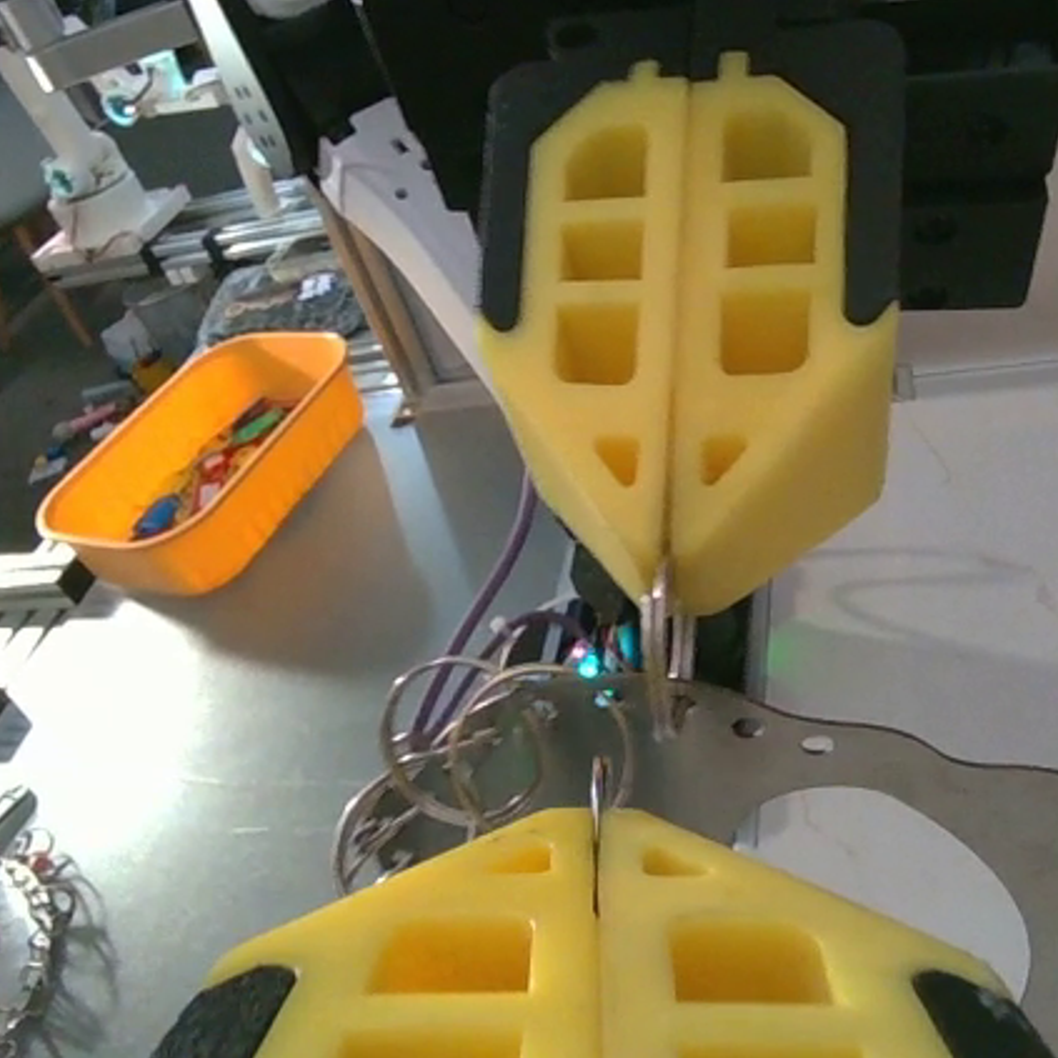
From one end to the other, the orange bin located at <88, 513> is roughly twenty-five centimetres.
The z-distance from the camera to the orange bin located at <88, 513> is seventy-two centimetres.
